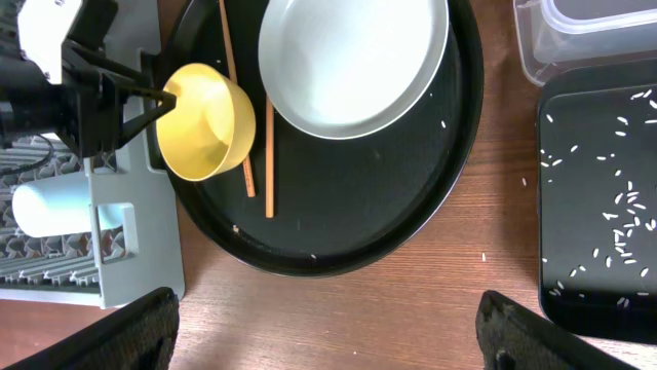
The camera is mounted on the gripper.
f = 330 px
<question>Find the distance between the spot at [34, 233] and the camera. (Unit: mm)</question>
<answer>340 mm.</answer>
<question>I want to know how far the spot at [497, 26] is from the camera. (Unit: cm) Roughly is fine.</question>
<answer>28 cm.</answer>
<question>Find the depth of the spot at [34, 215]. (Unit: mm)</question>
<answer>334 mm.</answer>
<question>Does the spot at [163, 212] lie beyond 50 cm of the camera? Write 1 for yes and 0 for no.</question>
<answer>0</answer>
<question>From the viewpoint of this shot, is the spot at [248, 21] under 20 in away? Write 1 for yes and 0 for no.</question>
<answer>1</answer>
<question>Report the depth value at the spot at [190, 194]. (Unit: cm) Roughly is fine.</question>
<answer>40 cm.</answer>
